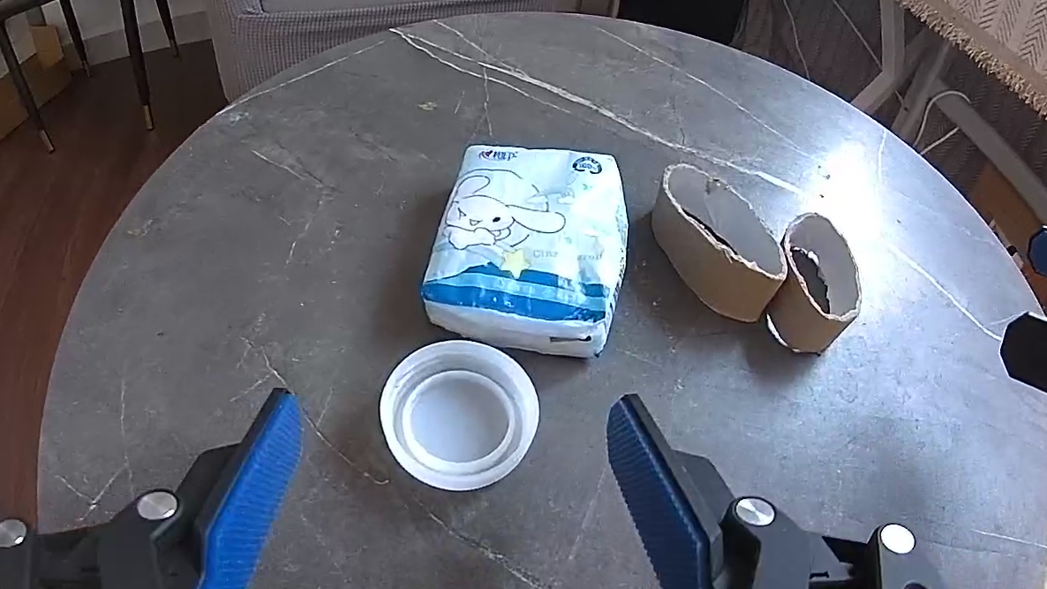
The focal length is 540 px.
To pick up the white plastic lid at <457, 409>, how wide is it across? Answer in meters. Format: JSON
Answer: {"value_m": 0.042}
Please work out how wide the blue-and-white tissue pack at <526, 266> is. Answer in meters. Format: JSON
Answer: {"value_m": 0.057}
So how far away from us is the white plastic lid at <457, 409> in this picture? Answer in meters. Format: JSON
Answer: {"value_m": 0.143}
